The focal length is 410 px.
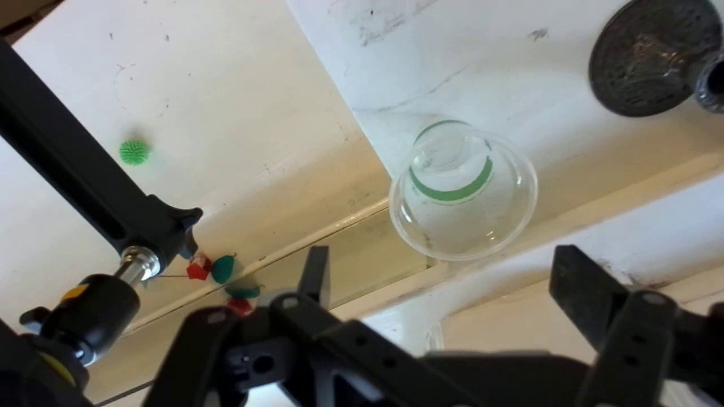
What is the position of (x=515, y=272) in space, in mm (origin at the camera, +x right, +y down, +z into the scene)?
(122, 53, 338)

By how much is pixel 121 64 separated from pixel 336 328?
0.61m

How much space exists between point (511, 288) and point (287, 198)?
0.41m

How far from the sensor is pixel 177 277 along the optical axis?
29.23 inches

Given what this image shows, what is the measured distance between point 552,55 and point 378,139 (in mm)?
154

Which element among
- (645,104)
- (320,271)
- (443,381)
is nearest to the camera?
(443,381)

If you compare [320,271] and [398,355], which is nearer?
[398,355]

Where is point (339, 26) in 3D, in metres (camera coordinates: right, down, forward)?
(-0.021, -0.142, 0.327)

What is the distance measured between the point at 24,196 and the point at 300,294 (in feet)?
2.57

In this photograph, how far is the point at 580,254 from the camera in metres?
0.14

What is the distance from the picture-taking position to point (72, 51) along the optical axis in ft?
1.83

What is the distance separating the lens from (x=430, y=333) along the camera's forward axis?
38.2 centimetres

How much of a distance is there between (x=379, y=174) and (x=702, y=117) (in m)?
0.39

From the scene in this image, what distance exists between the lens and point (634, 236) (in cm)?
32.8

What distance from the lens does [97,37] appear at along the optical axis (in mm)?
547

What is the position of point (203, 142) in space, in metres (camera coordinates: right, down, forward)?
(-0.241, -0.096, 0.618)

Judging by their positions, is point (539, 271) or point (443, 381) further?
point (539, 271)

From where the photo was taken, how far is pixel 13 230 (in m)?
0.72

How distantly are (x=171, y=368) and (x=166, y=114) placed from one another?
0.59m

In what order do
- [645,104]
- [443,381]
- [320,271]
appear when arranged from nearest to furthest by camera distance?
[443,381], [320,271], [645,104]

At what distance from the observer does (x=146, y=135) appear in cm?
61.7

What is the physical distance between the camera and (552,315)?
310mm

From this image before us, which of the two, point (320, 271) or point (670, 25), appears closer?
point (320, 271)
